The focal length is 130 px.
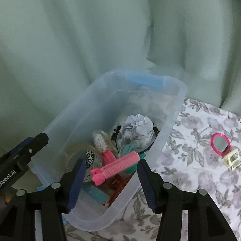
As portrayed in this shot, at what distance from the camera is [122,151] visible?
0.282m

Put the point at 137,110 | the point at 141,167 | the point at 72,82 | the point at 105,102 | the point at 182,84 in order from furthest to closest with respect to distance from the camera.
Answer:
the point at 137,110 > the point at 105,102 > the point at 72,82 > the point at 182,84 > the point at 141,167

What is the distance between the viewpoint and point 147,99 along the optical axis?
1.036 ft

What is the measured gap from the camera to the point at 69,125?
0.260 m

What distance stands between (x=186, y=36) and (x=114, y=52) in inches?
8.19

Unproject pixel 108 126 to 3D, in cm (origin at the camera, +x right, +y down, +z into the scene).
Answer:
(-3.6, 1.9, 37.9)

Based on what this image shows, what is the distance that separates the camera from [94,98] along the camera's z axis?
0.990ft

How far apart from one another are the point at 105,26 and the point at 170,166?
396 mm

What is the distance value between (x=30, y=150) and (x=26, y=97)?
14.3 cm

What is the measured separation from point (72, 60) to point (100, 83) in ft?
0.310

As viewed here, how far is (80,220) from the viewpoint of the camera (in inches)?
4.12

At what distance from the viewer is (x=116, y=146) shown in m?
0.302

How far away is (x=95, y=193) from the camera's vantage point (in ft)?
0.760

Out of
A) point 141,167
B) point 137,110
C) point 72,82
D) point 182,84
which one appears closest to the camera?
point 141,167

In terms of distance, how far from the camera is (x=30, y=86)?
216 millimetres

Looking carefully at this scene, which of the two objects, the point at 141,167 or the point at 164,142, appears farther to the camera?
the point at 164,142

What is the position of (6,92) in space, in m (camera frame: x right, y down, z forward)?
(-0.229, -0.062, 0.169)

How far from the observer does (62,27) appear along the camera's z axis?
215 mm

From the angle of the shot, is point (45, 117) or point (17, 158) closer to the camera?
point (17, 158)

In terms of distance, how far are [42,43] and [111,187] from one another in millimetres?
348

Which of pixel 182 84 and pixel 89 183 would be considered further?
pixel 89 183

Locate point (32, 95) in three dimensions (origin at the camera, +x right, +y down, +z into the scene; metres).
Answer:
(-0.195, -0.059, 0.227)

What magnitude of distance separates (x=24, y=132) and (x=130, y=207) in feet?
0.990
